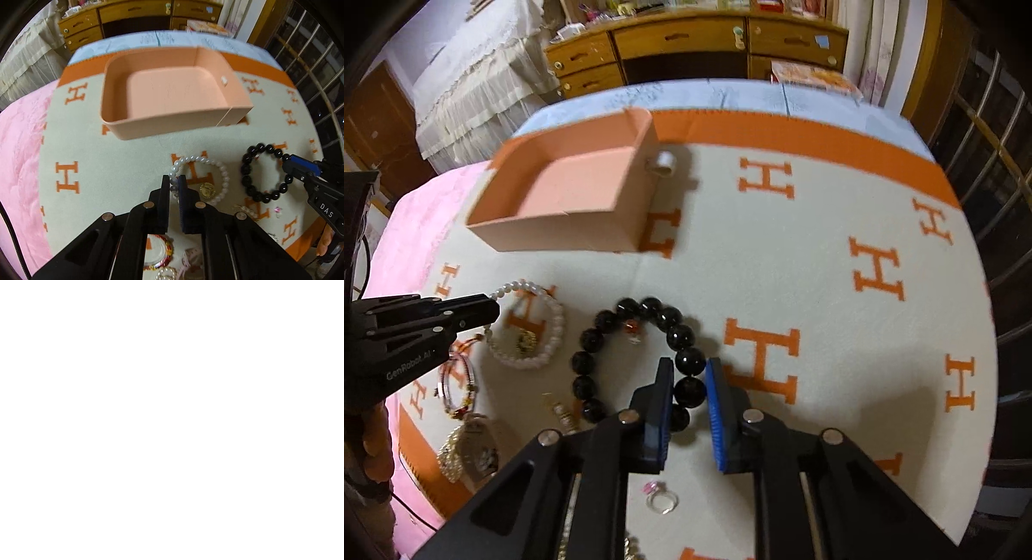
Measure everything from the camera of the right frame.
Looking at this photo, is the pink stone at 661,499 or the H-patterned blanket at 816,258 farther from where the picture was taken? H-patterned blanket
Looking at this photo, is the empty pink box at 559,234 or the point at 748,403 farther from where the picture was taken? empty pink box at 559,234
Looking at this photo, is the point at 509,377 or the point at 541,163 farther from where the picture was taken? point at 541,163
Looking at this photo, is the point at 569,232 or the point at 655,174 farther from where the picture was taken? point at 655,174
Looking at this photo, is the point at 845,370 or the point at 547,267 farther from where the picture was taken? point at 547,267
